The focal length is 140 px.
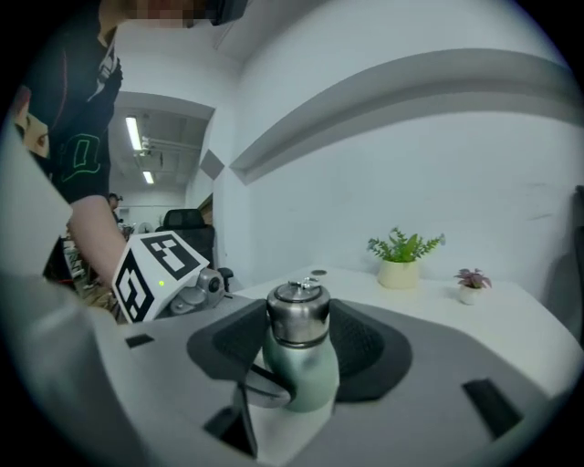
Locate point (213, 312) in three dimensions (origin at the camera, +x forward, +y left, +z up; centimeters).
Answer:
(7.3, 5.3, -5.2)

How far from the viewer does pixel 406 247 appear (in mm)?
350

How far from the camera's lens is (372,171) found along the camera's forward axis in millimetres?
463

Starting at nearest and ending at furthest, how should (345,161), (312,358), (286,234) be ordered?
(312,358), (345,161), (286,234)

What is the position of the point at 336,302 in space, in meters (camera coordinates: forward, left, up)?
(0.099, -0.032, -0.055)

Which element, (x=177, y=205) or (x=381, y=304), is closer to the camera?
(x=381, y=304)

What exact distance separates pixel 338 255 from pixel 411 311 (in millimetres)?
376

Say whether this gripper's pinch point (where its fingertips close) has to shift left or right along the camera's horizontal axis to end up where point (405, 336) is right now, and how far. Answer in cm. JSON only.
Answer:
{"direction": "right", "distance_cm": 6.0}

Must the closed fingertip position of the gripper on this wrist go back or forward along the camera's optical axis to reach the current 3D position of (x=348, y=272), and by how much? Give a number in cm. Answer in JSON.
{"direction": "forward", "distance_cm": 41.6}

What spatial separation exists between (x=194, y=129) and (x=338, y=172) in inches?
113.46

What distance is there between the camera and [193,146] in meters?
2.246

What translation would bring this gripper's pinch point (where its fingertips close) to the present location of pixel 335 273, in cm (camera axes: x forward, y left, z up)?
(42.3, -16.6, -11.3)

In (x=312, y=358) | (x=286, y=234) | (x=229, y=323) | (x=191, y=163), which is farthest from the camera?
(x=191, y=163)

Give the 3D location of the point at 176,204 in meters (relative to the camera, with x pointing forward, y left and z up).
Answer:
(3.158, 3.391, 0.773)

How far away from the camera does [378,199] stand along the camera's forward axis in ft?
1.514

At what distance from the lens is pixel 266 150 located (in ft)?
2.787

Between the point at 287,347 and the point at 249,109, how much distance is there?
1.268 m

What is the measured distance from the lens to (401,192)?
405 millimetres

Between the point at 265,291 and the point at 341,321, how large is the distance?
35.0cm

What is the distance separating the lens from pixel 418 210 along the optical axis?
1.215 feet

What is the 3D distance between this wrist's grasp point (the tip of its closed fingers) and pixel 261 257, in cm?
95.9

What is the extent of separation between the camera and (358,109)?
17.96 inches

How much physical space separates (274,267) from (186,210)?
940 millimetres

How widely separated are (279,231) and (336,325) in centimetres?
77.3

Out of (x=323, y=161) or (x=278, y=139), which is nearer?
(x=323, y=161)

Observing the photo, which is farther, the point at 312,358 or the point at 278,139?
the point at 278,139

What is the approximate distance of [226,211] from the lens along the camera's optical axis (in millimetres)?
1047
